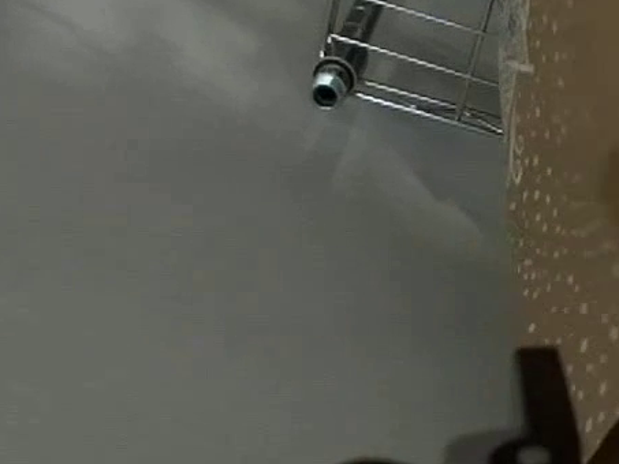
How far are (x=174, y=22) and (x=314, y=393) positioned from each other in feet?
1.297

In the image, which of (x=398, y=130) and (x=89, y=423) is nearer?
(x=89, y=423)

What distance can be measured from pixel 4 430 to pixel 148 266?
15.4cm

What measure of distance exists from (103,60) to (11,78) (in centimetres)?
7.8

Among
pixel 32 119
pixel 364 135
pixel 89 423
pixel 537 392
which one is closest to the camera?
pixel 537 392

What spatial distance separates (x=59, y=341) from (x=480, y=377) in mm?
278

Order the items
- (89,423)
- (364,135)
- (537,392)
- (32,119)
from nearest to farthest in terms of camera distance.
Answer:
1. (537,392)
2. (89,423)
3. (32,119)
4. (364,135)

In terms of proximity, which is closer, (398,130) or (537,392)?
(537,392)

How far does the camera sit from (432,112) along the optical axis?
35.72 inches

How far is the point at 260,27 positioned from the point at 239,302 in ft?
1.132

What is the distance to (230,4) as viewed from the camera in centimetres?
95.0

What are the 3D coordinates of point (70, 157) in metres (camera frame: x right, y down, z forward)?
(-0.158, -0.049, 0.728)

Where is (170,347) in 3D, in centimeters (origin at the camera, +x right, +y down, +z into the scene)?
(-8.3, 7.1, 62.9)

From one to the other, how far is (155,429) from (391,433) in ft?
0.483

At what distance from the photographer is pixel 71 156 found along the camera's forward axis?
728 mm

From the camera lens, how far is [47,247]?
2.161 ft

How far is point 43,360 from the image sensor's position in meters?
0.596

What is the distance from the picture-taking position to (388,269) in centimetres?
74.8

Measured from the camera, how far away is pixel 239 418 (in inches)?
23.80

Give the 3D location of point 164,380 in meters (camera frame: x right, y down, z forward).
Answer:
(-0.084, 0.088, 0.610)

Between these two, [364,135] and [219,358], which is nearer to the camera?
[219,358]

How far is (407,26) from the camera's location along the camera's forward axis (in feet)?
3.120

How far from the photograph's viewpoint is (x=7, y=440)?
55.3 centimetres
